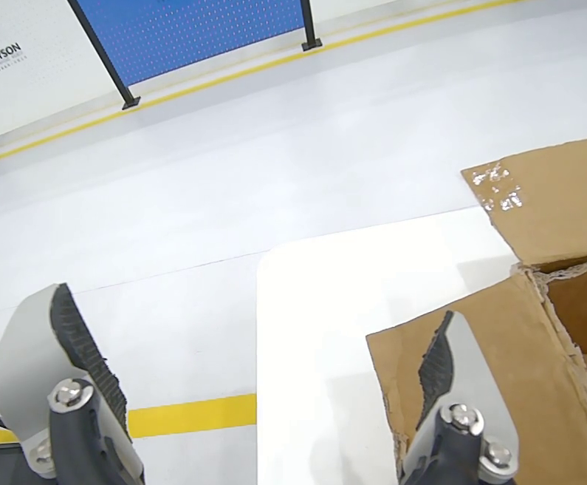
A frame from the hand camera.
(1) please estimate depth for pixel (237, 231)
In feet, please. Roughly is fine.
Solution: 5 feet
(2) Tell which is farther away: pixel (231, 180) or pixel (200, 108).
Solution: pixel (200, 108)
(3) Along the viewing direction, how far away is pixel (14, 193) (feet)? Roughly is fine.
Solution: 7 feet
